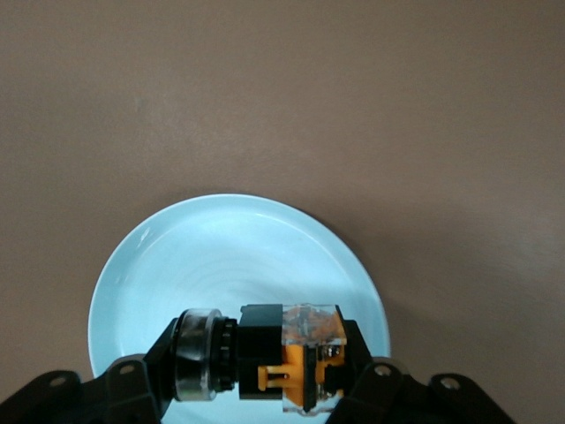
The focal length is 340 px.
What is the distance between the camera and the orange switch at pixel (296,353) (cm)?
The distance between the lens and the orange switch at pixel (296,353) is 12 centimeters.
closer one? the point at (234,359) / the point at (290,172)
The point at (234,359) and the point at (290,172) differ in depth, and the closer of them is the point at (234,359).
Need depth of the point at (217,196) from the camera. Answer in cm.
Measured from the camera, the point at (217,196) is 20 centimeters away.
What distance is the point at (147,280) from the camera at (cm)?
The point at (147,280) lies at roughly 22 centimeters from the camera.
